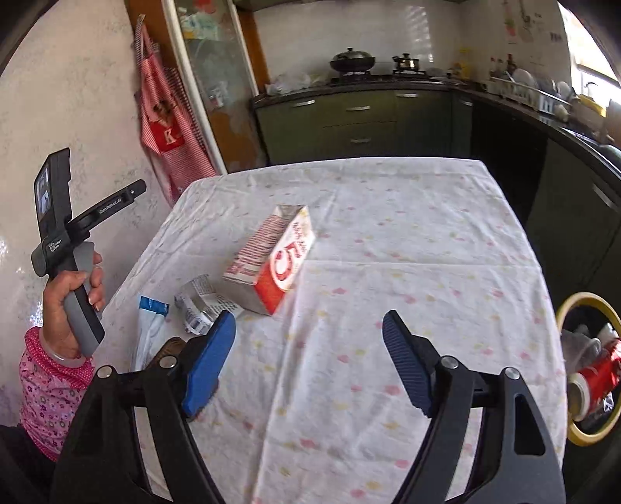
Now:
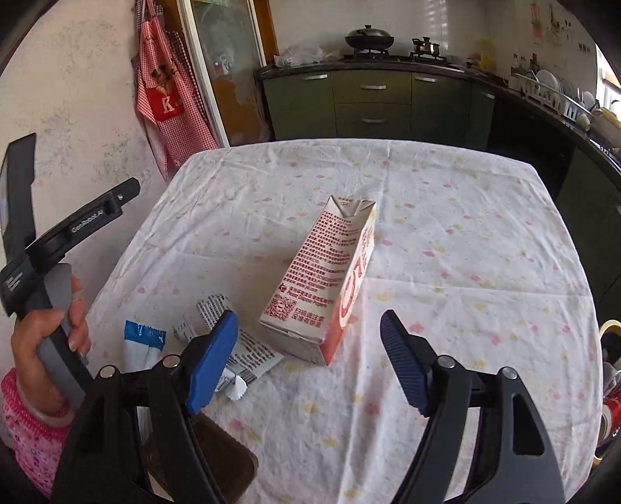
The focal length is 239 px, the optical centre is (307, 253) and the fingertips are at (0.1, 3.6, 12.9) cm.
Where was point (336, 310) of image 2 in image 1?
[267, 269]
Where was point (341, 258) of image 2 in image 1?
[275, 240]
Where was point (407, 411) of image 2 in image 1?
[328, 348]
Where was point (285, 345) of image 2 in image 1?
[245, 303]
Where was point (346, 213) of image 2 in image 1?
[285, 214]
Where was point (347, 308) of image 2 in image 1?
[285, 275]
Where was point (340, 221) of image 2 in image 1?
[280, 219]
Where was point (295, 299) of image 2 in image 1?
[243, 263]
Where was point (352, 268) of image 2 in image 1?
[282, 247]
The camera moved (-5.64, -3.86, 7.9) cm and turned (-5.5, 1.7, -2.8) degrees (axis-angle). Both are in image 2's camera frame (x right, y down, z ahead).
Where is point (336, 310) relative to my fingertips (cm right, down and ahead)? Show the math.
Match in image 1: (267, 269)
Lens distortion: small
With the camera's turn undone = (267, 269) rotated by (5.5, -1.7, 2.8) degrees = (260, 244)
Shift in x = 260 - 336 = -76 px
Pixels from centre = 260 - 307 = -47 px
Depth = (focal length * move right - pixels from centre * move ahead) / shift = (239 * (-5.64) - (-47) * 7.9) / (-76) = (-1347.96 - (-371.3)) / (-76) = -976.66 / (-76) = 12.9 cm
Right of the camera = (x - centre x) * depth / focal length = (336 - 307) * 12.9 / 239 = 1.6 cm
Down from the camera = (y - centre y) * depth / focal length = (310 - 253) * 12.9 / 239 = 3.1 cm
From the fingertips = (right, down, depth) - fingertips = (1.6, 3.1, 12.9) - (0.1, 3.6, 12.9) = (1.5, -0.5, 0.0) cm
Is that point where the fingertips would close? yes
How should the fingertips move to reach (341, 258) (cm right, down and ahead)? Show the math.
Match in image 1: (275, 240)
Lens distortion: small
With the camera's turn undone = (275, 240) rotated by (5.5, -1.7, 2.8) degrees = (269, 215)
Shift in x = 269 - 341 = -72 px
Pixels from centre = 269 - 307 = -38 px
Depth = (focal length * move right - pixels from centre * move ahead) / shift = (239 * (-5.64) - (-38) * 7.9) / (-72) = (-1347.96 - (-300.2)) / (-72) = -1047.76 / (-72) = 14.6 cm
Right of the camera = (x - centre x) * depth / focal length = (341 - 307) * 14.6 / 239 = 2.1 cm
Down from the camera = (y - centre y) * depth / focal length = (258 - 253) * 14.6 / 239 = 0.3 cm
From the fingertips = (right, down, depth) - fingertips = (2.1, 0.3, 14.6) - (0.1, 3.6, 12.9) = (2.0, -3.3, 1.7) cm
Is that point where the fingertips would close? no
